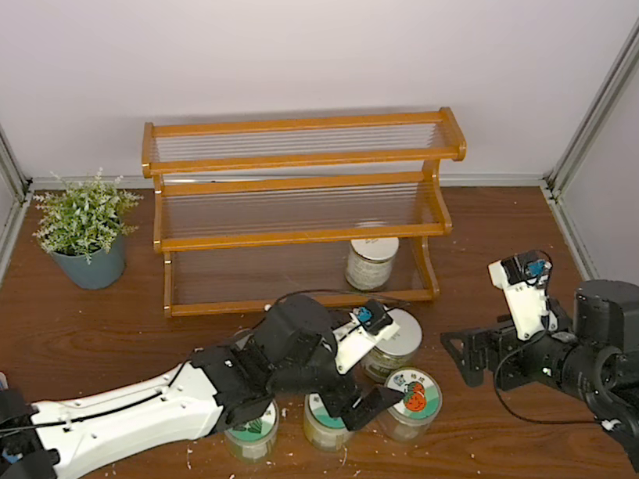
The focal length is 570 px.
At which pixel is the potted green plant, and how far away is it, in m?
(84, 227), 0.965 m
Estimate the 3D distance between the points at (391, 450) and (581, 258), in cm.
61.1
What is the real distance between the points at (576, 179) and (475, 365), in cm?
79.3
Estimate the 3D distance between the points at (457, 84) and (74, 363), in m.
0.874
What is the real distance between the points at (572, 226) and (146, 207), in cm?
90.9
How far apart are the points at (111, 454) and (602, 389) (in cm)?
43.7
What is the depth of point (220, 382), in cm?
58.4
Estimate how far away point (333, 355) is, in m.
0.694
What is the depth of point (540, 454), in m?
0.860
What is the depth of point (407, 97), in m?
1.104
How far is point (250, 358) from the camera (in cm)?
63.1
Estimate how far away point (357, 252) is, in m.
0.979
